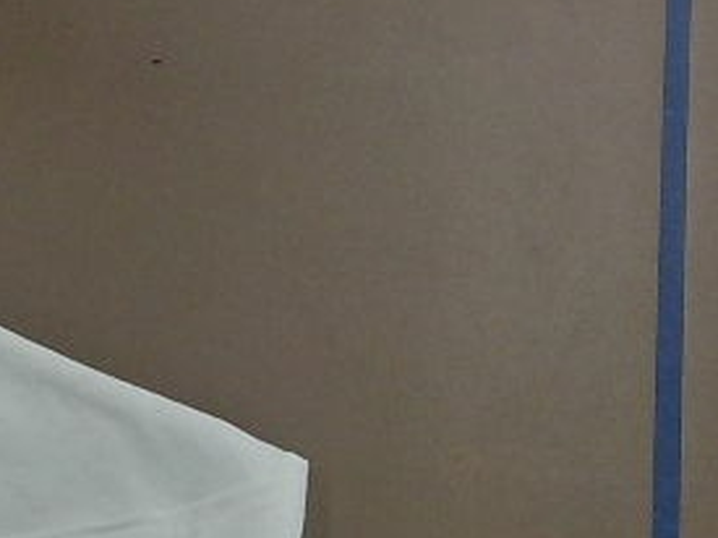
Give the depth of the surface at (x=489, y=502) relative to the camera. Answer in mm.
approx. 445 millimetres
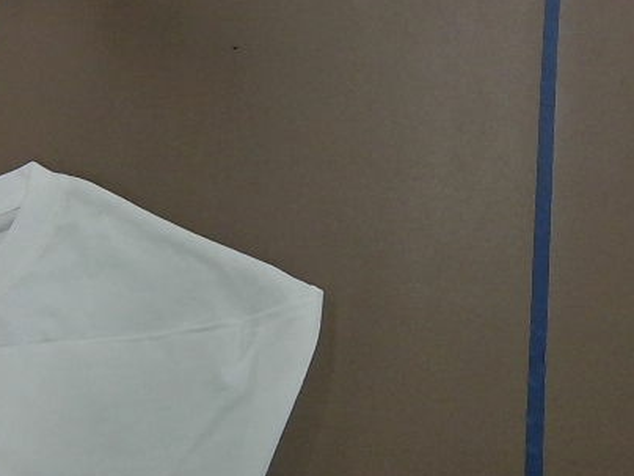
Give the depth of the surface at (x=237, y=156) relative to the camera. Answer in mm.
approx. 479 millimetres
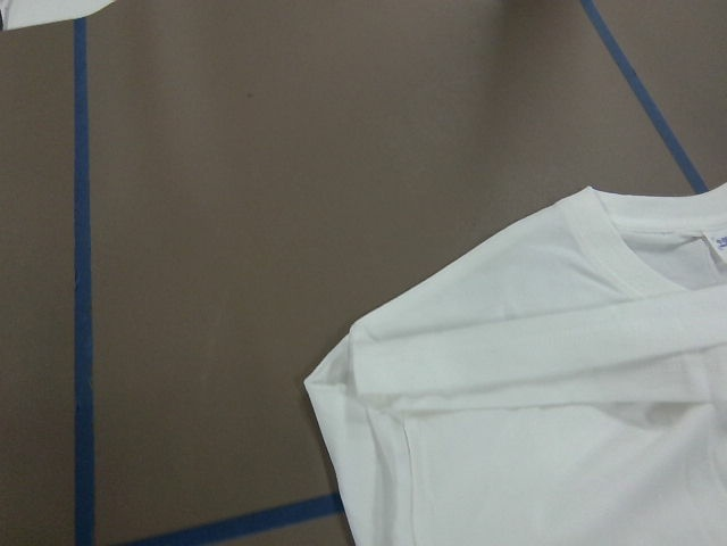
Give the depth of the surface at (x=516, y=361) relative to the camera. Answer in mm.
approx. 297 millimetres
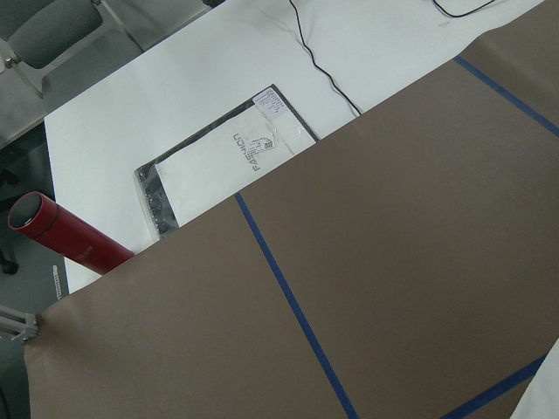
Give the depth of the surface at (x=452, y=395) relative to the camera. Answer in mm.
approx. 417 millimetres
